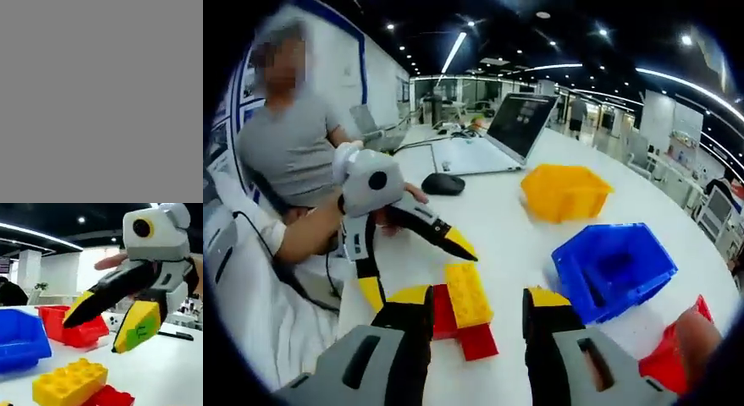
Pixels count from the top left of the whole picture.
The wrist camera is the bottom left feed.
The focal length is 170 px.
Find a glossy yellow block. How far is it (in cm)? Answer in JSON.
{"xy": [69, 385], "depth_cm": 11.8}
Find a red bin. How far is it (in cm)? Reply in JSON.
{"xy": [70, 326], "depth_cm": 17.5}
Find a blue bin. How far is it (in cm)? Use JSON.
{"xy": [8, 338], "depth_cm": 34.9}
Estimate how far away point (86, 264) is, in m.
5.179
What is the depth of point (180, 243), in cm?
14.1
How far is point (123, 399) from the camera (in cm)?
13.3
